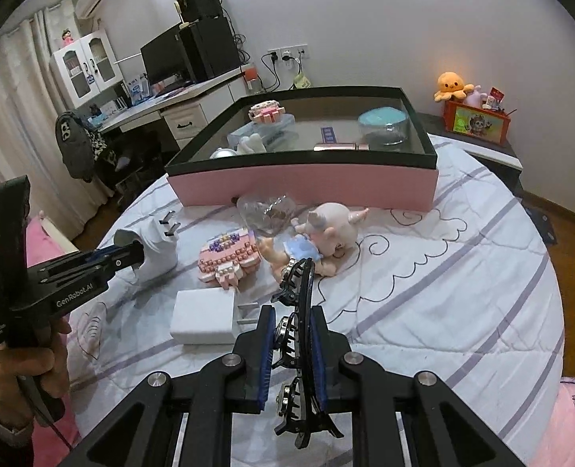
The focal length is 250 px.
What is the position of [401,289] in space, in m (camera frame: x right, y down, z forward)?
(0.080, 0.038, 0.156)

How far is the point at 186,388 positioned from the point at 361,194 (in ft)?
0.65

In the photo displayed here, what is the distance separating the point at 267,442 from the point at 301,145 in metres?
0.32

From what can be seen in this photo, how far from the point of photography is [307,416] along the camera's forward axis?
75 millimetres

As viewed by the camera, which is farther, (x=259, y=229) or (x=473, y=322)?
(x=259, y=229)

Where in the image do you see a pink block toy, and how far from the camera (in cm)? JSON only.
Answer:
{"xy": [231, 258], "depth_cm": 17.6}

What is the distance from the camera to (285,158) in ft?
0.67

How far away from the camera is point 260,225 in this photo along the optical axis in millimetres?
228

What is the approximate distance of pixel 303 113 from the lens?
37.9cm

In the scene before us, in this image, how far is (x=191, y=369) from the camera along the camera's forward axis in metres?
0.14

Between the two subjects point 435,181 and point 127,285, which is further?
point 127,285

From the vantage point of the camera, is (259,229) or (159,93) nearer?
(259,229)

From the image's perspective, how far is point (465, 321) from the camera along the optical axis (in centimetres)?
12.5

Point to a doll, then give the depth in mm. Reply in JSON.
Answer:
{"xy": [327, 234], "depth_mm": 172}

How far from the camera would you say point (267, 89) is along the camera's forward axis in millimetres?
1334

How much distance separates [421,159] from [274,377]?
0.628 feet

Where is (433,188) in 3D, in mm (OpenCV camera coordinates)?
(124, -41, 181)

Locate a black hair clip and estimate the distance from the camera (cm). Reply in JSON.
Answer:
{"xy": [305, 294], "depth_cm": 11.1}

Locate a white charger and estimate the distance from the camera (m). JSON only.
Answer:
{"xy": [203, 318], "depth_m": 0.154}

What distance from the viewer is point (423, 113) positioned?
1051 millimetres

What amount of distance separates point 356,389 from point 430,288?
12.2 centimetres
